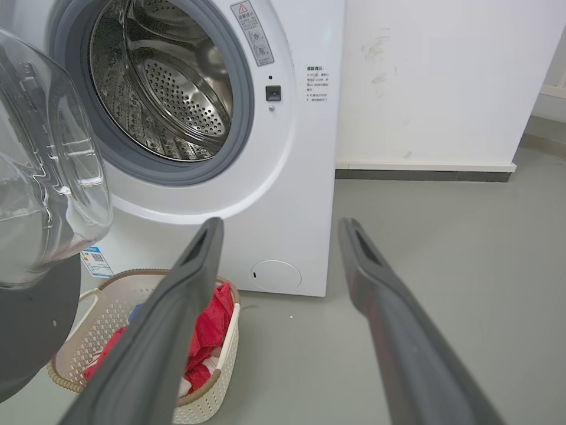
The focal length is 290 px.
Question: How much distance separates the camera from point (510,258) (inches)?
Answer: About 31.0 in from the camera.

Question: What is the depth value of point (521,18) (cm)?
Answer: It's roughly 79.7 cm from the lens.

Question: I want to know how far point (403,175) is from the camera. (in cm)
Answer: Estimated at 110.5 cm.

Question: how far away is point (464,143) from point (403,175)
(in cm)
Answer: Close to 22.1 cm.

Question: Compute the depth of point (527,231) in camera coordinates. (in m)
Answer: Looks like 0.870 m.

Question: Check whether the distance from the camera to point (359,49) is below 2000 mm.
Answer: yes

